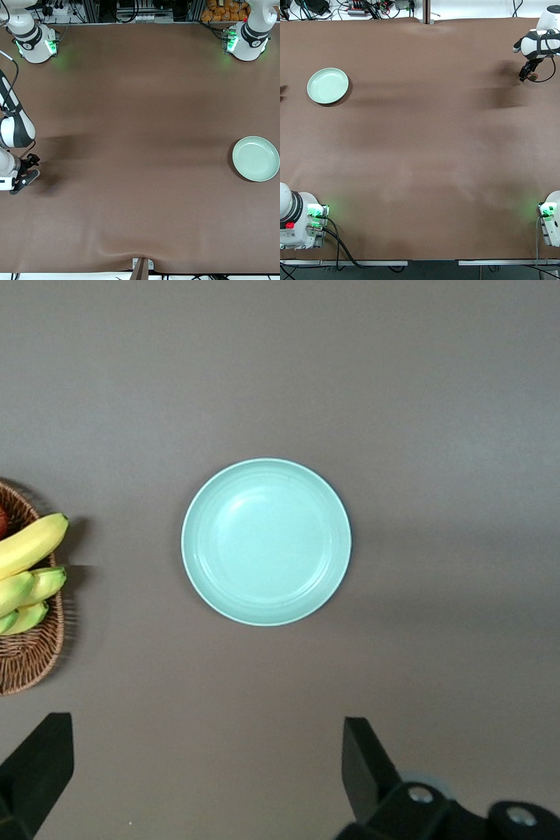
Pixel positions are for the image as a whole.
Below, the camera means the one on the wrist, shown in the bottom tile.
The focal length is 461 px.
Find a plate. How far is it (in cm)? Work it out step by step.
Pixel: (267, 542)
Edge pixels: (181, 542), (350, 542)
Size in pixels = 350 - 181 = 169 px
Actual size ≈ 19.9 cm
Depth = focal length × actual size / size in pixels = 461 × 19.9 / 169 = 54.3 cm
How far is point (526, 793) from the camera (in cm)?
60.7
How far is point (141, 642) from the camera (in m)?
0.594
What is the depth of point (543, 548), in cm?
54.9
